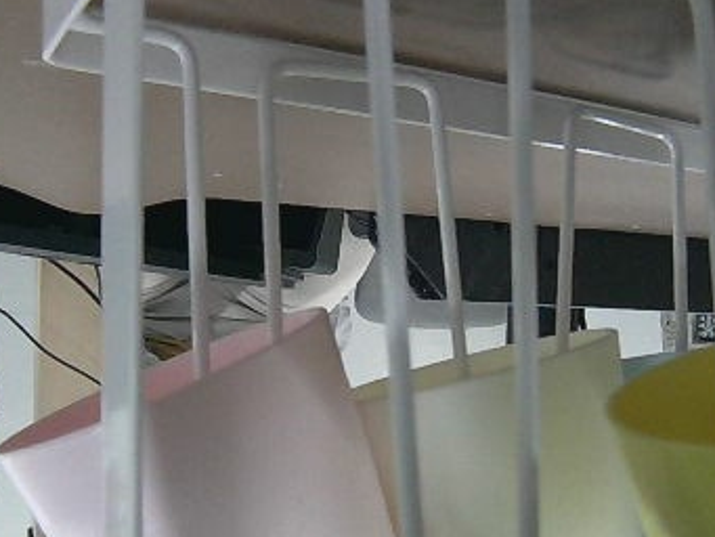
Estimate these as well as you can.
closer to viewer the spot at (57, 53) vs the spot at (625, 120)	The spot at (57, 53)
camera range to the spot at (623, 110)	30.1cm
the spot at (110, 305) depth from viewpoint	15.9cm
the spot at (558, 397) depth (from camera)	21.7cm
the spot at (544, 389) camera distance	21.6cm
